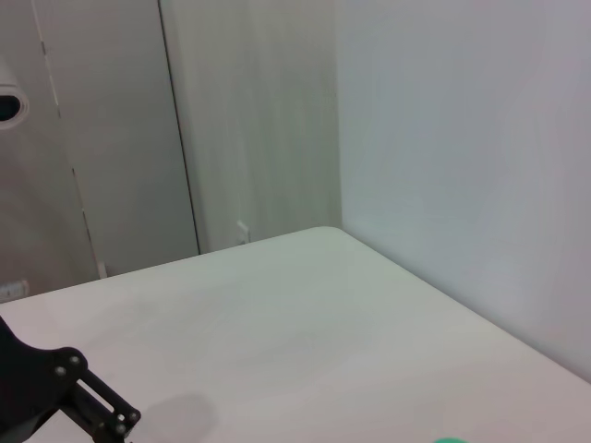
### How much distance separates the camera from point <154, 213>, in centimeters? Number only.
214.5

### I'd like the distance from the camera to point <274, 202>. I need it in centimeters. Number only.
138.1

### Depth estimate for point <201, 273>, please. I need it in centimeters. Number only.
67.5

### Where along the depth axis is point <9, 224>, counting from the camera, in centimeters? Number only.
197.3

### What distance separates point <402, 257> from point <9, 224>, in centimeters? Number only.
173.3

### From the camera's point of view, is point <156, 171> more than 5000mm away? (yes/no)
no

